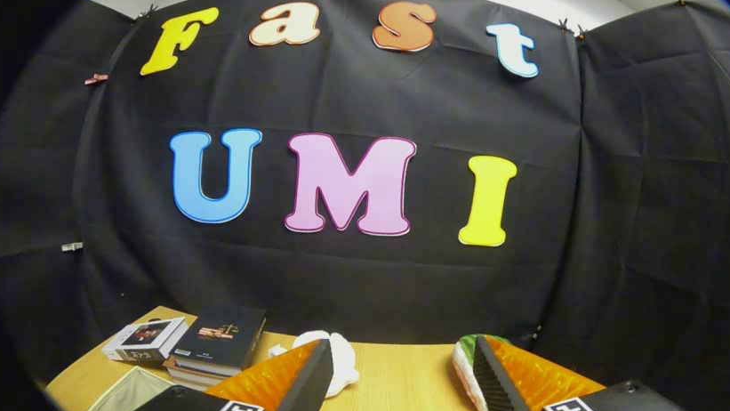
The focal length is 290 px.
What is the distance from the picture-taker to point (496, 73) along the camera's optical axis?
2.704 ft

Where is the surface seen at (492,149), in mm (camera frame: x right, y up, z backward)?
(390, 206, -837)

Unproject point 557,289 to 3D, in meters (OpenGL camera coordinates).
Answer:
(0.715, -0.357, -0.878)

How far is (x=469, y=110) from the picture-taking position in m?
0.827

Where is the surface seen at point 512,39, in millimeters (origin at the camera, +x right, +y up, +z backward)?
(510, 730, -819)

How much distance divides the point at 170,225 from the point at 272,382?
3.025ft

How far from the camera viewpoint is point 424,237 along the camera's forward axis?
84.4cm

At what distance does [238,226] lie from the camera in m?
0.812

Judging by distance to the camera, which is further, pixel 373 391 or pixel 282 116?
pixel 282 116

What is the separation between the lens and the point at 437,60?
811mm

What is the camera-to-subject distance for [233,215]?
811 millimetres

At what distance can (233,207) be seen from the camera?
810mm

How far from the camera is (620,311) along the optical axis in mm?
579

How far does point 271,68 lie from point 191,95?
0.964 ft

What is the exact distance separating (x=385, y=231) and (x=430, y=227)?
0.136 metres

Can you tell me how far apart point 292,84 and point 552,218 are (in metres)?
0.998

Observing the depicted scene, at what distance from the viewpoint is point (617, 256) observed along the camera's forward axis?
0.652 meters

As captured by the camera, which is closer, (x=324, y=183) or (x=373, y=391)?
(x=373, y=391)

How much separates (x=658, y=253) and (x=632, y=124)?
50.0 cm

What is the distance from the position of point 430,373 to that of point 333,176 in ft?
2.105
